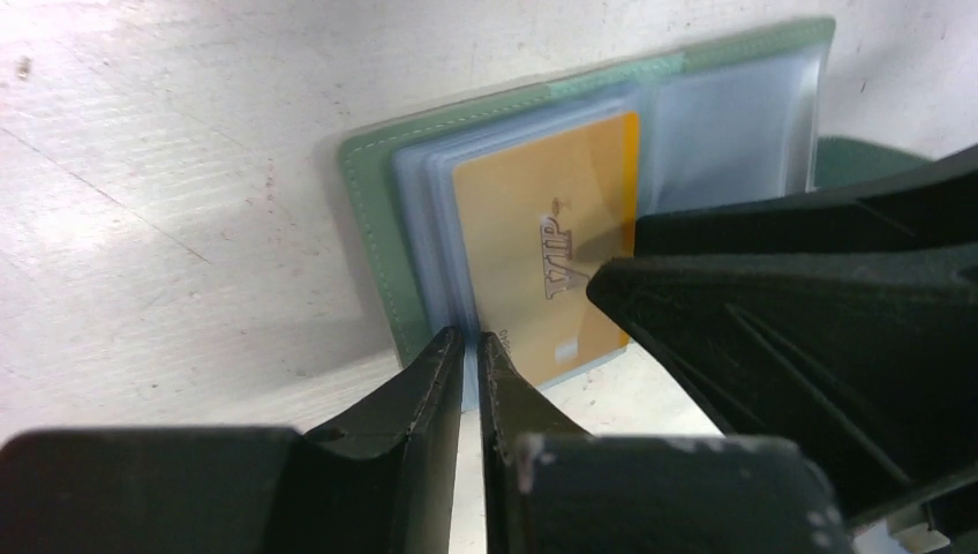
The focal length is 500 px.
With respect to the gripper tips, the lateral displacement of the tan-yellow card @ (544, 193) is 21 mm right.
Seen from the camera, the tan-yellow card lies at a depth of 136 mm.
